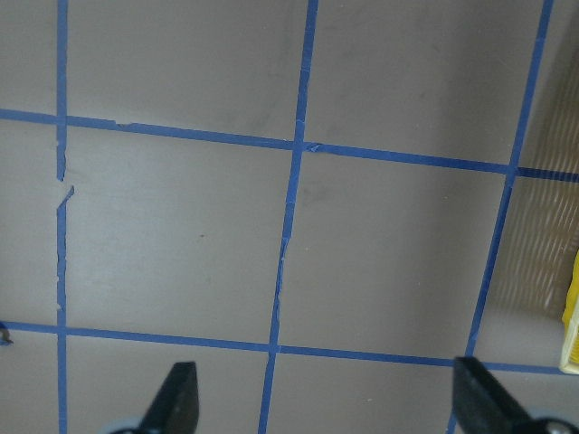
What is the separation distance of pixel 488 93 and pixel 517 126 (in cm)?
4.9

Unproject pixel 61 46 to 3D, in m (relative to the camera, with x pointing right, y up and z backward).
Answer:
(-0.228, 0.170, -0.417)

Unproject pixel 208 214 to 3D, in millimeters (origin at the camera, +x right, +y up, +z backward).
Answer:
(-91, 3, -461)

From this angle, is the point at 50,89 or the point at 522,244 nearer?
the point at 50,89

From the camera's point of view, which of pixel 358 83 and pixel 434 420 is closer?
pixel 358 83

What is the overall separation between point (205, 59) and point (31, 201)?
24.2 cm

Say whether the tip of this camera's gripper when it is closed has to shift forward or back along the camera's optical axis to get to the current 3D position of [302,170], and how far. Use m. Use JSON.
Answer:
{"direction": "forward", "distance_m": 0.293}

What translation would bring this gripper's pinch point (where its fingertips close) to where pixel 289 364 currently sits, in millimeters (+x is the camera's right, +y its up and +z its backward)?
(-15, -121, -347)

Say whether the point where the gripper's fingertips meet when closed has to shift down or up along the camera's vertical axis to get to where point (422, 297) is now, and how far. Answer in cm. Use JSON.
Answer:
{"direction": "down", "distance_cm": 3.6}

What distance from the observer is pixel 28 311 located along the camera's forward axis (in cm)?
48.1

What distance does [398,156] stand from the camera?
0.453 metres

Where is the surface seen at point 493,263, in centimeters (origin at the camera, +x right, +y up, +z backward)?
(23.4, -5.4, -48.7)

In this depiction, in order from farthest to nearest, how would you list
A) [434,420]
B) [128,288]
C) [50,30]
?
[434,420]
[128,288]
[50,30]

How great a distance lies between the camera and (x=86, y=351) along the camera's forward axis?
494 millimetres

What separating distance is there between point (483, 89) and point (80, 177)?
43.6cm

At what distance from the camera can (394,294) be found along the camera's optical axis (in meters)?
0.491

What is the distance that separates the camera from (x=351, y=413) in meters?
0.527

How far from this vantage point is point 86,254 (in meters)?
0.467

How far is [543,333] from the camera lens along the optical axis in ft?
1.673

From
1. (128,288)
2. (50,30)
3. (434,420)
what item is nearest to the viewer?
(50,30)

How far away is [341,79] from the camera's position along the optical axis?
1.420 feet

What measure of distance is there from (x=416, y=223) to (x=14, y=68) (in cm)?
45.1

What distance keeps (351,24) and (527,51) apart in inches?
7.32

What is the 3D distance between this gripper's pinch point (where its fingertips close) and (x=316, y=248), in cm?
31.5

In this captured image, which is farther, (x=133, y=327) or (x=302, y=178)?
(x=133, y=327)

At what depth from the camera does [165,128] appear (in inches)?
17.26

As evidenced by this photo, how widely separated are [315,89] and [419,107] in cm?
11.1
